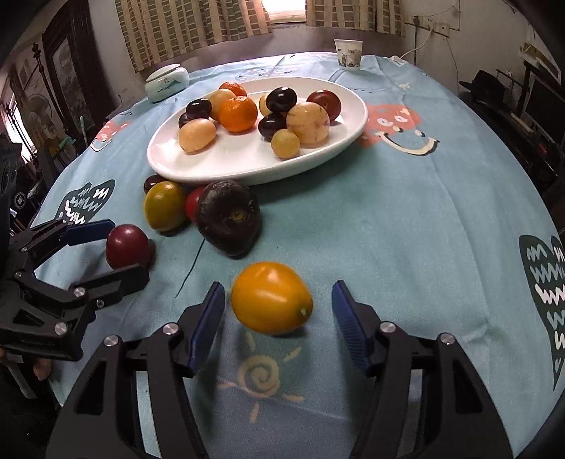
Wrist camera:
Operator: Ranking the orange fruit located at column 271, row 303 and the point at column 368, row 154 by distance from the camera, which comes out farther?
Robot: the point at column 368, row 154
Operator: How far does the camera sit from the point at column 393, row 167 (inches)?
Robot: 7.0 inches
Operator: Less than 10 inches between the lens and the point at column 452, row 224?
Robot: yes
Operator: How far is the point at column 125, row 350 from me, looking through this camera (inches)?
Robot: 2.4 inches
